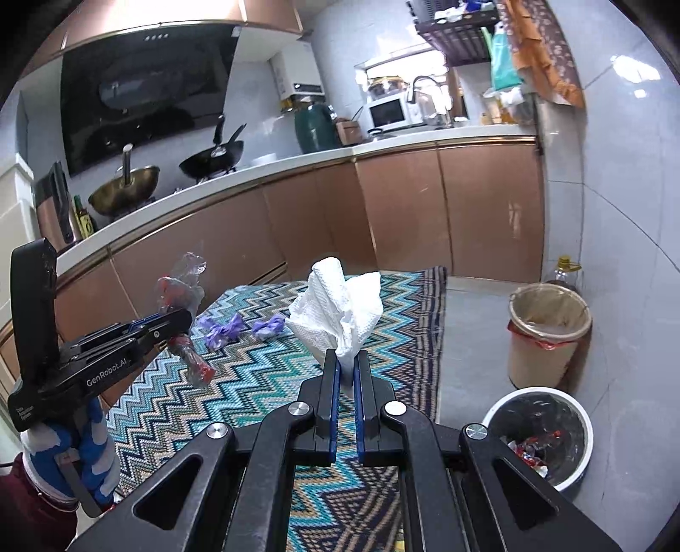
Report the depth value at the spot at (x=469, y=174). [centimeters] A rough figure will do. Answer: 96
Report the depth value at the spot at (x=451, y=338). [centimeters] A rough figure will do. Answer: 101
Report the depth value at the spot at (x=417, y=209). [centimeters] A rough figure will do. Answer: 120
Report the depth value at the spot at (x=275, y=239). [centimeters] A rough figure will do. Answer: 94
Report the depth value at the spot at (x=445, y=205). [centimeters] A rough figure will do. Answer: 110
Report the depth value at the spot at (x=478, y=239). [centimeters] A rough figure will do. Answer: 109
